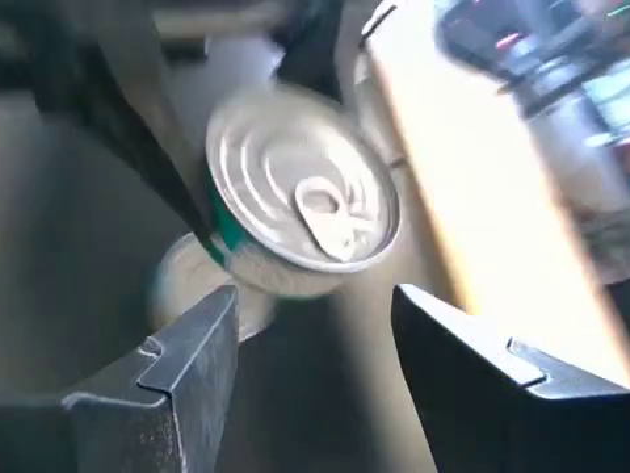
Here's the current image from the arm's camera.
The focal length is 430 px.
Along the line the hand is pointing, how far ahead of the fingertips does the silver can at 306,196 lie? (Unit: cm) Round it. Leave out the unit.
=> 6
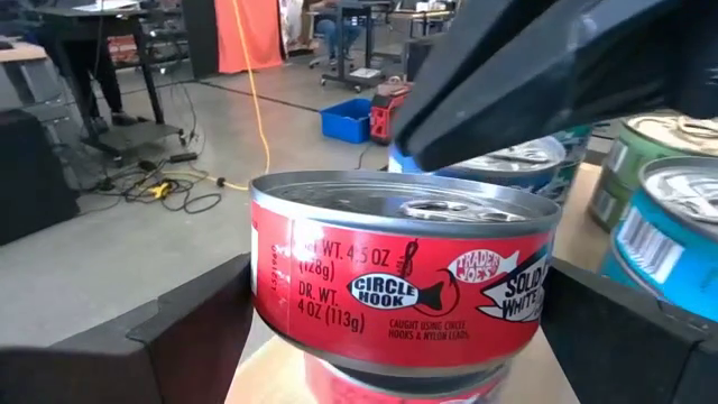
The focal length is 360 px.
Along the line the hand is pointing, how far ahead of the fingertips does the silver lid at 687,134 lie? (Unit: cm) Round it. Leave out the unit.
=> 11
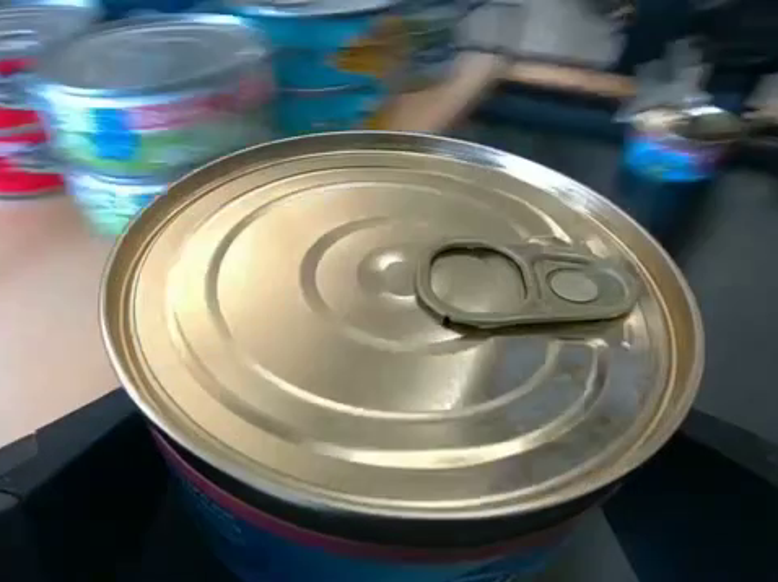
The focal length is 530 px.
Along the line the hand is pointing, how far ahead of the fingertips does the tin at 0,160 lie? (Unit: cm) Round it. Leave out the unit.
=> 13
